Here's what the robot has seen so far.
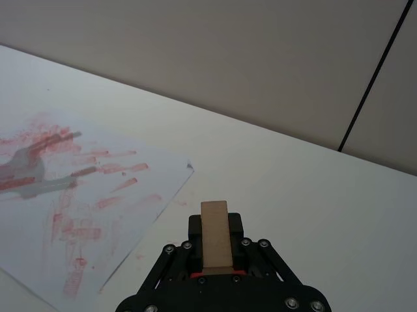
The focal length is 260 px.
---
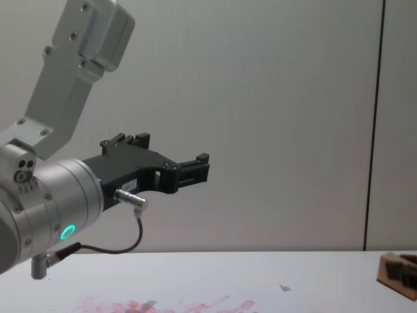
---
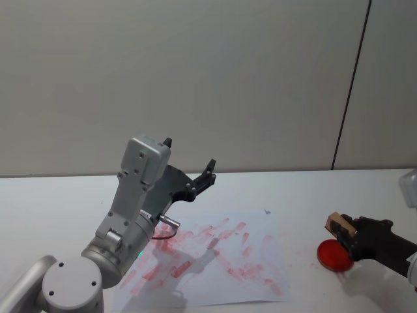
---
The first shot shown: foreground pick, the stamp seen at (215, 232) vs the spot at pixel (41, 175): the stamp seen at (215, 232)
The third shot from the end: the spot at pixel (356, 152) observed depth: 0.378 m
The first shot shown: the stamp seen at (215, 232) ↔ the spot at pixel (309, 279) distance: 0.149 m
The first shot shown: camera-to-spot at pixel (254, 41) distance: 0.354 m
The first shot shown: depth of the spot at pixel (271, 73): 0.368 m
